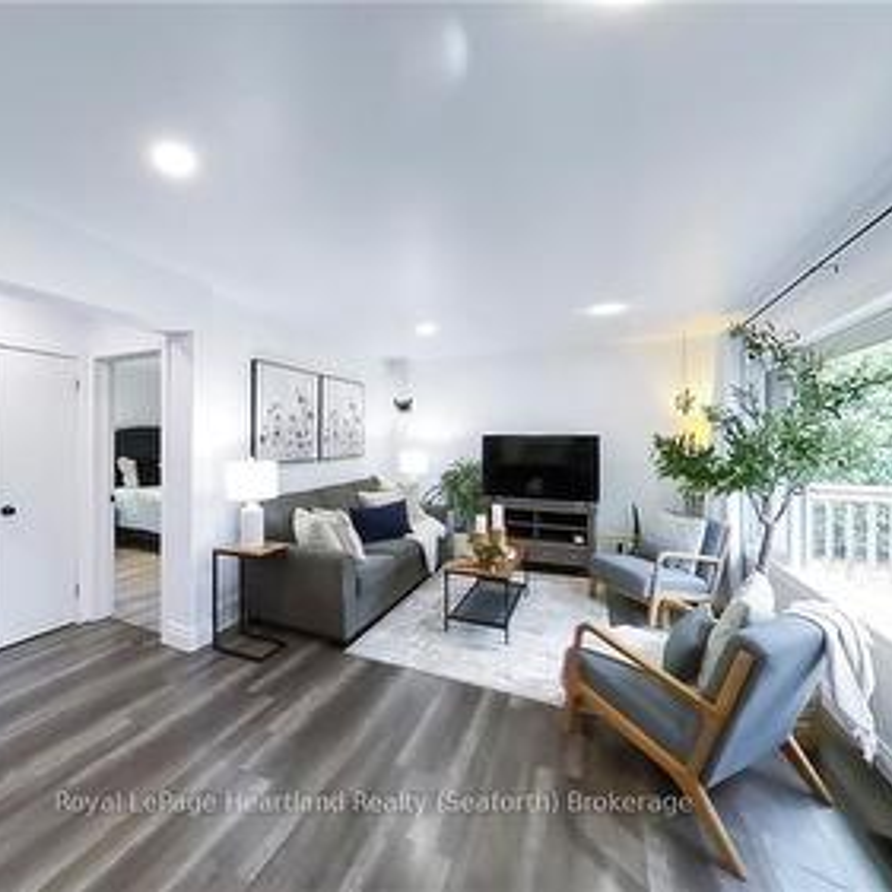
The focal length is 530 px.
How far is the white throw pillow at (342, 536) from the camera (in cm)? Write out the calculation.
Edges: (331, 509), (357, 559)
Real span ~ 40.5 cm
Span in the image = sqrt((357 - 331)**2 + (559 - 509)**2) = 56 px
Depth = focal length * real span / span in the image = 530 * 40.5 / 56 = 383.3 cm
